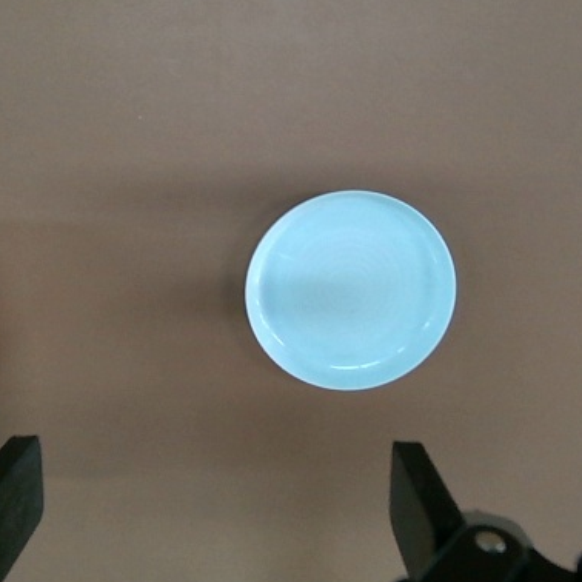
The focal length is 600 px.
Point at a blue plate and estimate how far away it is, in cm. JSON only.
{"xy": [351, 274], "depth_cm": 54.1}
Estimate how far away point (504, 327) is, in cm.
55.4
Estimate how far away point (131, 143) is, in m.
0.516
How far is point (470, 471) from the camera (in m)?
0.588
